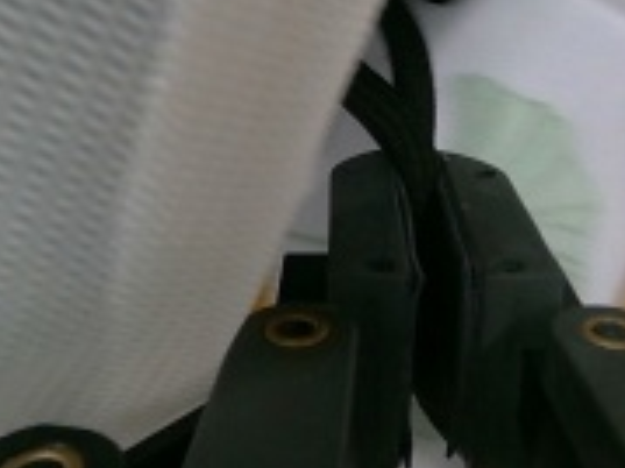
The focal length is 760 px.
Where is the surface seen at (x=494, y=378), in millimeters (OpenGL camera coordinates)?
(19, -15, -79)

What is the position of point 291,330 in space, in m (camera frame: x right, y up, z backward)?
(-0.002, -0.009, -0.075)

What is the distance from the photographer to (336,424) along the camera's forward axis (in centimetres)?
6.1

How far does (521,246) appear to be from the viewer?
0.08 meters

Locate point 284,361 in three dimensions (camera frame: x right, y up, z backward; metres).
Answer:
(-0.002, -0.011, -0.068)

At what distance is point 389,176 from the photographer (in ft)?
0.33

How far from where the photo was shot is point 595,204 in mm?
112

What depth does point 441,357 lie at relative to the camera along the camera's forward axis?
0.280ft

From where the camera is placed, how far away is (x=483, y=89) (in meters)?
0.12

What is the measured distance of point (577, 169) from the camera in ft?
0.37

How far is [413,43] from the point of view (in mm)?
112

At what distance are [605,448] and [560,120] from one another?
0.223 ft

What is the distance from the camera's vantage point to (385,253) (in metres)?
0.08
